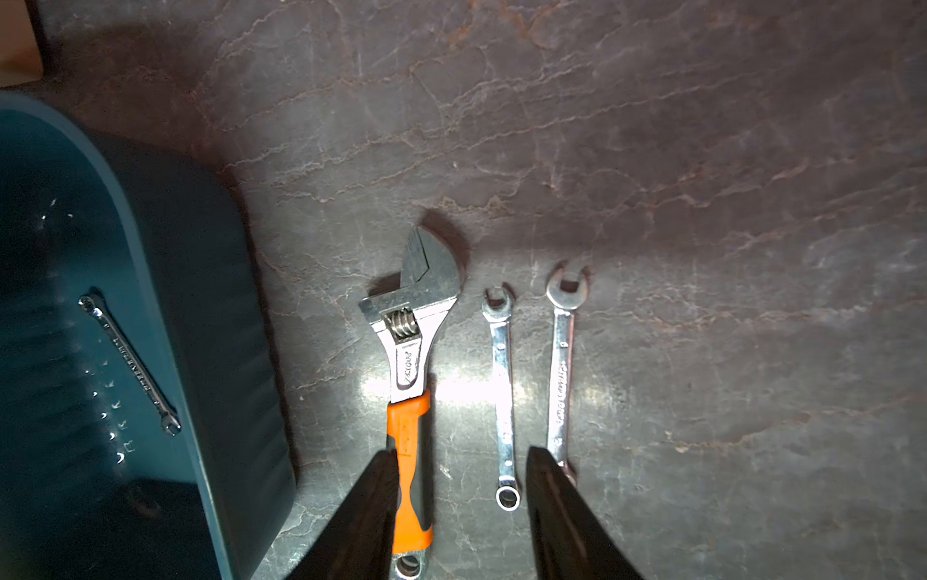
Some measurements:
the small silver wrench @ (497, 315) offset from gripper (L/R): Right by 2 cm.
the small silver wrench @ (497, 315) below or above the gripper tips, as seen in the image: Above.
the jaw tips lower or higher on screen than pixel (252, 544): Higher.
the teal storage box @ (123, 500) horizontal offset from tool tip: Left by 23 cm.
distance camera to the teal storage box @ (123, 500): 22 cm.
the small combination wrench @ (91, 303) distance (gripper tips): 26 cm.
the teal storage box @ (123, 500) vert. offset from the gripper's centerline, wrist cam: Down by 14 cm.
